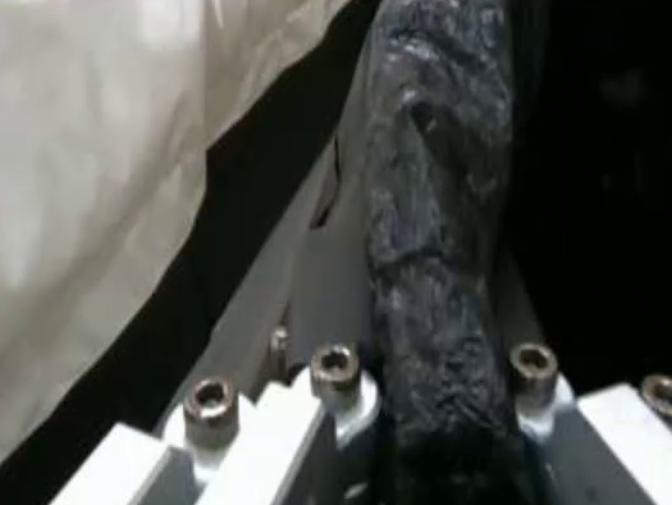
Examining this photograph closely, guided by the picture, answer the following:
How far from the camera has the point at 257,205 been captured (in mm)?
596

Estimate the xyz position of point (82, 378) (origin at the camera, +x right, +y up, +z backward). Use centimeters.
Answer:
(-15.1, -5.6, -37.4)

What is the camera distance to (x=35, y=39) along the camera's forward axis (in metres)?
0.296

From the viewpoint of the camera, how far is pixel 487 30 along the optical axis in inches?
4.82

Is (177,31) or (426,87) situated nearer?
(426,87)

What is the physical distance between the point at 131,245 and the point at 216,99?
124 millimetres

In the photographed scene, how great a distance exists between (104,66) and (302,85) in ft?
1.203

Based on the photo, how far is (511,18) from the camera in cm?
13.1

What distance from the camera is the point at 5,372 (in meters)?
0.296

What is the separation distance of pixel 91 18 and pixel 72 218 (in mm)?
81

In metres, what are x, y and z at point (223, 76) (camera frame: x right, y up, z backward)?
(-0.082, 0.096, -0.449)

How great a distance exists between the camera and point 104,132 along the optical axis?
329mm

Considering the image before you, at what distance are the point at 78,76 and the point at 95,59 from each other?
14 mm

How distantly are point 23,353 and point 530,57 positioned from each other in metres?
0.264

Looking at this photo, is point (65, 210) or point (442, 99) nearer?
point (442, 99)

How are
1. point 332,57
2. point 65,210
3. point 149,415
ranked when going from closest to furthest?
point 65,210
point 149,415
point 332,57

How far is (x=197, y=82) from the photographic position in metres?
0.393

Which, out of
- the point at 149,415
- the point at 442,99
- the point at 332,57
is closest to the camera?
the point at 442,99

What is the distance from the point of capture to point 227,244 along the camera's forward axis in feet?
1.769

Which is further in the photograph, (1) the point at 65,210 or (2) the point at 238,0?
(2) the point at 238,0

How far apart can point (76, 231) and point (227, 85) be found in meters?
0.175

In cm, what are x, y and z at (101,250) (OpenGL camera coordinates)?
(-12.6, 0.1, -33.6)

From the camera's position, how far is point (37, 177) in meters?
0.294
